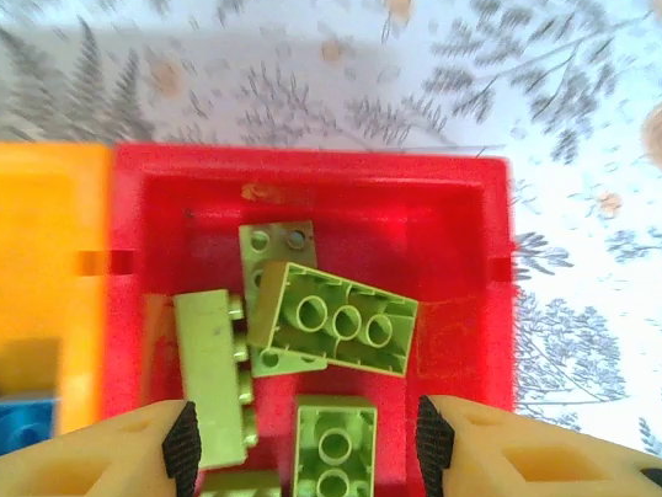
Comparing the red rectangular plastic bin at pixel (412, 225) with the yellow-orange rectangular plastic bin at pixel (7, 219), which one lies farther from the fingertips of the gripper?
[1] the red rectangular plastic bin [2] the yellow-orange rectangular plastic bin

[2]

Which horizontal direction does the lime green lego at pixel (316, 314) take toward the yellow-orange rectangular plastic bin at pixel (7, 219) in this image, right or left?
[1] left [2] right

[1]

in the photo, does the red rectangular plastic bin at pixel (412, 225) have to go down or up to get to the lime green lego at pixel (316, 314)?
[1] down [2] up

[1]

